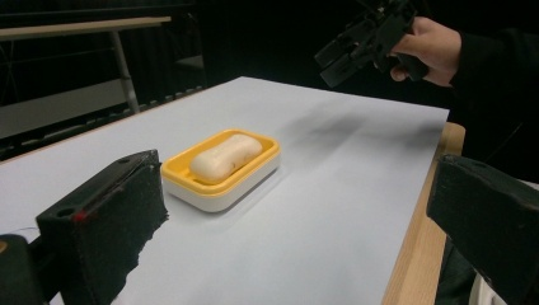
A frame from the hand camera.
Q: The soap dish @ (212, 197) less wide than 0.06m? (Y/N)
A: N
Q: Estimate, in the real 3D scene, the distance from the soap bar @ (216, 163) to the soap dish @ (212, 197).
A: About 0.046m.
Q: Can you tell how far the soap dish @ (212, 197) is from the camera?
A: 0.268m or so.
